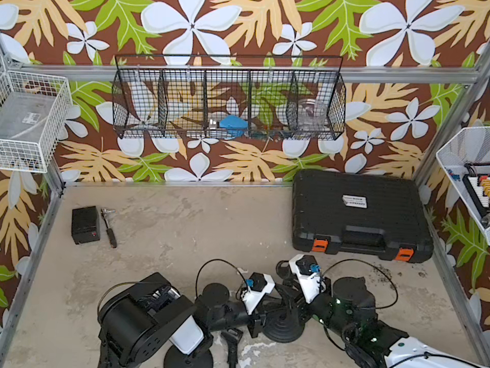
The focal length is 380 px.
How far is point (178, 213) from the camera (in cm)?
116.2
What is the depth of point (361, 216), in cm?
108.1
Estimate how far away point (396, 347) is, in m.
0.609
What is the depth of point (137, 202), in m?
1.191
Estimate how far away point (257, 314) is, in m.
0.813
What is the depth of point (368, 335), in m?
0.675
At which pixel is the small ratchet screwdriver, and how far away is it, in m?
(105, 212), 1.134 m
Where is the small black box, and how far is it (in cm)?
(85, 225), 107.7 cm
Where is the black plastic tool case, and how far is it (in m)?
(355, 210), 1.074 m
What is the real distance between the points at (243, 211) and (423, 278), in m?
0.534
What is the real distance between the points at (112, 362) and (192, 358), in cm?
23.9
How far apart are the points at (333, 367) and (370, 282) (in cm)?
26.6
